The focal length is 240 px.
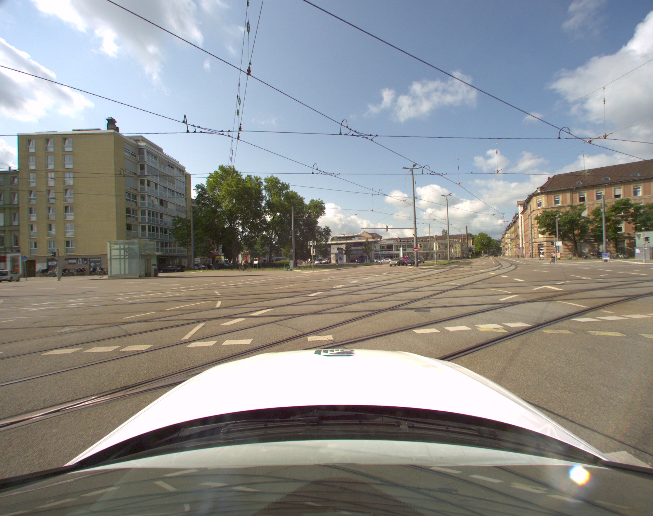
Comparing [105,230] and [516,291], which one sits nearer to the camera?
[516,291]

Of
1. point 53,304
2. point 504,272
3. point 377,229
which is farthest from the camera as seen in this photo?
point 377,229

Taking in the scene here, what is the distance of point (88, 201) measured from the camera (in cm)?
3963

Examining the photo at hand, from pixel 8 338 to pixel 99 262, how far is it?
45.4m

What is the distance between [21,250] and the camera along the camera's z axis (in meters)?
40.2

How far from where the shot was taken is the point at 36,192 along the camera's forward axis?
40002mm

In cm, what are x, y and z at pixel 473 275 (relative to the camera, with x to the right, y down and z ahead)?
(1033, 135, 1770)

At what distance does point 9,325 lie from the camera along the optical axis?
276 inches

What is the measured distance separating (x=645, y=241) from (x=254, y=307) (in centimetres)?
5724

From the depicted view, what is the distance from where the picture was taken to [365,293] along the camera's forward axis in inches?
412

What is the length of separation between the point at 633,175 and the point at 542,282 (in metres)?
65.3

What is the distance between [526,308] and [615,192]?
7159cm

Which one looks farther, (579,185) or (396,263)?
(579,185)

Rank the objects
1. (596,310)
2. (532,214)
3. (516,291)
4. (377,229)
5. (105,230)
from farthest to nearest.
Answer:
(532,214) > (105,230) > (377,229) > (516,291) > (596,310)

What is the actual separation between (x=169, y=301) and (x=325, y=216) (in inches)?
2199

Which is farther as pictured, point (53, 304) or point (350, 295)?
point (53, 304)

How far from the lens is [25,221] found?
40.0 meters

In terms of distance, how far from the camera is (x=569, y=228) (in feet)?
157

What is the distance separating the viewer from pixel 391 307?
748 cm

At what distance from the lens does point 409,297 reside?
9.28 m

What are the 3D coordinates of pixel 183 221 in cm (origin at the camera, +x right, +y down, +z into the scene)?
(-2742, -640, 4533)

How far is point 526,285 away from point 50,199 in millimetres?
62622

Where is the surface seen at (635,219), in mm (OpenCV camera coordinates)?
(54026, -6534, 43283)
